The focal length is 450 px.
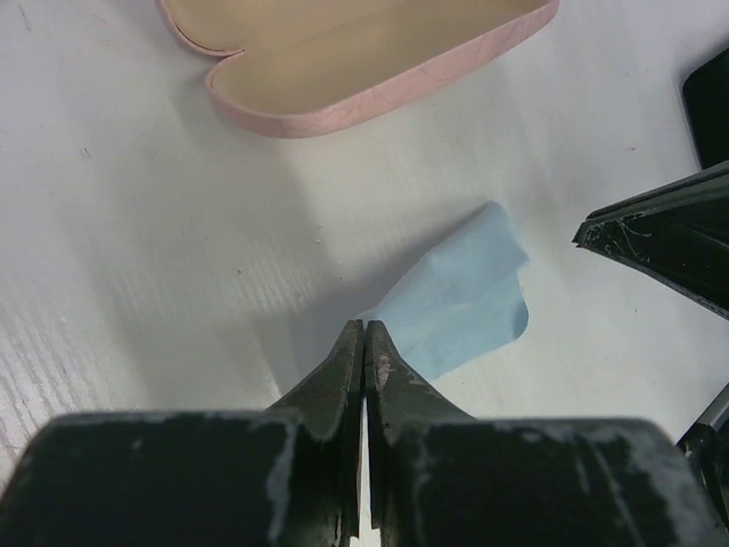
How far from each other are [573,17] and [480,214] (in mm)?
153

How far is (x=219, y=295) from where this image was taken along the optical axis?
16.3cm

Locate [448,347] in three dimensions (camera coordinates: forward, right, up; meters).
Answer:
(0.210, 0.036, -0.035)

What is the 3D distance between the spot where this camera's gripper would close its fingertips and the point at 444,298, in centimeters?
6.7

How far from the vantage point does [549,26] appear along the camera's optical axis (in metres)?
0.261

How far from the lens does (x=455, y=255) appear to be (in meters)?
0.210

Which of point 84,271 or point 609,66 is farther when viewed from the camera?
point 609,66

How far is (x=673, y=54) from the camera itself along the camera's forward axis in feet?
1.079

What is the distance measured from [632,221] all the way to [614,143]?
14.3 centimetres

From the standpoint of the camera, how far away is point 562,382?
0.253m

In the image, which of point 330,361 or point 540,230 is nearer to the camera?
point 330,361

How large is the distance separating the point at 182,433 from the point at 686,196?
0.602 feet

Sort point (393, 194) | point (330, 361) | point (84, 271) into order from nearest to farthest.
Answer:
point (330, 361), point (84, 271), point (393, 194)

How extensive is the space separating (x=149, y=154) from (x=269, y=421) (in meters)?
0.148

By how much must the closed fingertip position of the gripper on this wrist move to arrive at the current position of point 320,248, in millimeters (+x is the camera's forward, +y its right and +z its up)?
(34, -19, 29)

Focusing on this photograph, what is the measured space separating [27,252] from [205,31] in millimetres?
93

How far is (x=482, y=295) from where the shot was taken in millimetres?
219

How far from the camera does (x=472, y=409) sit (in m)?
0.219

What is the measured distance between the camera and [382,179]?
199mm

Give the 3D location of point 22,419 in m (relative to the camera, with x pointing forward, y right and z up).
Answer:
(0.133, -0.106, -0.045)

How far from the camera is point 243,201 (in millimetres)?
169

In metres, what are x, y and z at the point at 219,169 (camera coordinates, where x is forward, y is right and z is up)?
(0.165, -0.057, 0.038)

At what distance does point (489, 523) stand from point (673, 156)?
37.9cm

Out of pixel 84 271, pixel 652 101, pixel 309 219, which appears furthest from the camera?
pixel 652 101

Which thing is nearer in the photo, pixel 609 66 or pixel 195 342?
pixel 195 342

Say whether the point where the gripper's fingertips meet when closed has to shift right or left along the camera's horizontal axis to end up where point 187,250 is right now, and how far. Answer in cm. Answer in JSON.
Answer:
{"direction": "left", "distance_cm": 6.3}

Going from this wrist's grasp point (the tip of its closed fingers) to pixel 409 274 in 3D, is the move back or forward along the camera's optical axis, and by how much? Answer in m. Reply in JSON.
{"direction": "forward", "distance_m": 0.053}
